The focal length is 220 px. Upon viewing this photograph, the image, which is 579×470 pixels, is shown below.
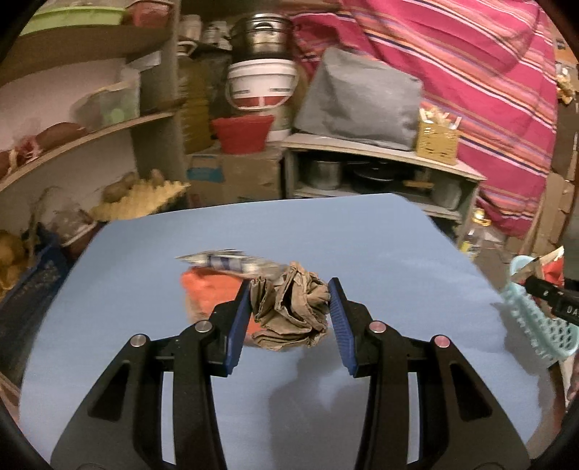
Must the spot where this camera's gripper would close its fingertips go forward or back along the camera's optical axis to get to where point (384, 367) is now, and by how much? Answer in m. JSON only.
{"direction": "back", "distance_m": 0.078}

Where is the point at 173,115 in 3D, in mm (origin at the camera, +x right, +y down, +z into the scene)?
(-391, -386, 605)

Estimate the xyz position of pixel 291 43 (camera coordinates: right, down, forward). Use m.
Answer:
(0.006, -0.829, 0.729)

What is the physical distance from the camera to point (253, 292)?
10.8 centimetres

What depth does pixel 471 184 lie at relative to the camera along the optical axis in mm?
627

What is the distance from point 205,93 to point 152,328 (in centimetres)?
93.3

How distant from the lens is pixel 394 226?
1.274ft

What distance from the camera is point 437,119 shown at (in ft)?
1.94

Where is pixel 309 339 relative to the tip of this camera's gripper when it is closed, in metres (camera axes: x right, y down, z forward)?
(0.011, 0.026, -0.017)

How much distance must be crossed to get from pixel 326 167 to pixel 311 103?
0.29m

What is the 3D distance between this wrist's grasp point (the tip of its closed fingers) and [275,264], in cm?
14.4

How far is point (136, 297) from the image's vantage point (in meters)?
0.25

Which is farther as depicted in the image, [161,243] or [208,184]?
[208,184]

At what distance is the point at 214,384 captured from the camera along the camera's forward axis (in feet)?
0.54

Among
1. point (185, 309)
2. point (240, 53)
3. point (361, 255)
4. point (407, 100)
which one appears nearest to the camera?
point (185, 309)

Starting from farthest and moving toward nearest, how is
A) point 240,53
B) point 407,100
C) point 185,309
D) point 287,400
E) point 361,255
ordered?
point 240,53 > point 407,100 > point 361,255 > point 185,309 > point 287,400

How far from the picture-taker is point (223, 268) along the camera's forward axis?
218 mm

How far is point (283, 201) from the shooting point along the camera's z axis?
0.46 metres

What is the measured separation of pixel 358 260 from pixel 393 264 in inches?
2.13

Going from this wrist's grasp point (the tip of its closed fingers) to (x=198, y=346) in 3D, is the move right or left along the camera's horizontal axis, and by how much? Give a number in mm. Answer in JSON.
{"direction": "left", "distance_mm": 30}

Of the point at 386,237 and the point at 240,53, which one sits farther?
the point at 240,53

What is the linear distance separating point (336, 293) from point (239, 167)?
2.152ft

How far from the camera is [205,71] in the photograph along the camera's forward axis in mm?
754

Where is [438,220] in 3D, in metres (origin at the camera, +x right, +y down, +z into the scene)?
(0.672, -0.044, 0.845)

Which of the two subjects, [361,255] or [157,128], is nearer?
[361,255]

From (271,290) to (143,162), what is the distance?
2.939ft

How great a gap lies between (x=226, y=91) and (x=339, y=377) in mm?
1092
